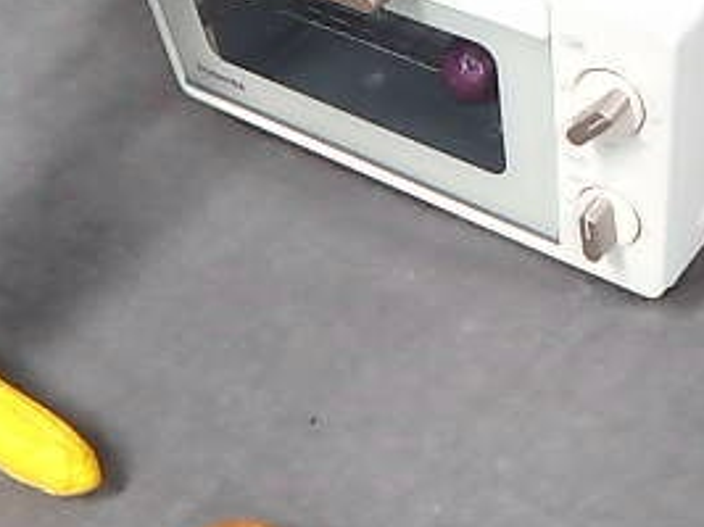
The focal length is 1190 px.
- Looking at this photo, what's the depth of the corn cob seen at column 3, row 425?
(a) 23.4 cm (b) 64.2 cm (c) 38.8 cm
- (b) 64.2 cm
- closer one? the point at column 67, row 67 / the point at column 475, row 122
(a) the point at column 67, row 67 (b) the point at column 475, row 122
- (b) the point at column 475, row 122
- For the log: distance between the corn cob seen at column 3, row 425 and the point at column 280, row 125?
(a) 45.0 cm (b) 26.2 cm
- (b) 26.2 cm
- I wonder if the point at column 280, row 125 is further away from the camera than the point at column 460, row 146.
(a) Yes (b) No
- (a) Yes
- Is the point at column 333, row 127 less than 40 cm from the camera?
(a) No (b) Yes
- (a) No
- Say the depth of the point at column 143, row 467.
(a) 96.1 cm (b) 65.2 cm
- (b) 65.2 cm
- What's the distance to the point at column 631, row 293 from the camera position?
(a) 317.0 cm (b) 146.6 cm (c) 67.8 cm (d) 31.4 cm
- (c) 67.8 cm
